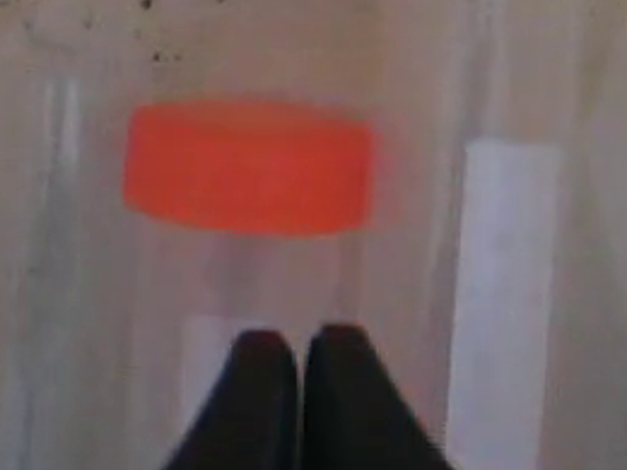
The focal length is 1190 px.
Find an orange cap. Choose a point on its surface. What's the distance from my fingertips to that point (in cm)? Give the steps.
Where the fingertips would meet: pixel (302, 418), depth ~ 12.0 cm
Orange cap: pixel (254, 167), depth ~ 15.6 cm
Forward = object depth - fingertip depth = 15.6 - 12.0 = 3.6 cm
Right of the fingertips ~ -0.6 cm
Down from the fingertips ~ -2.3 cm
Distance = sqrt(forward**2 + right**2 + down**2) = sqrt(3.6**2 + (-0.6)**2 + (-2.3)**2) = 4.3 cm
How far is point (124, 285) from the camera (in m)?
0.185
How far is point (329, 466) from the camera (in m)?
0.091
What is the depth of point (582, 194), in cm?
17.6
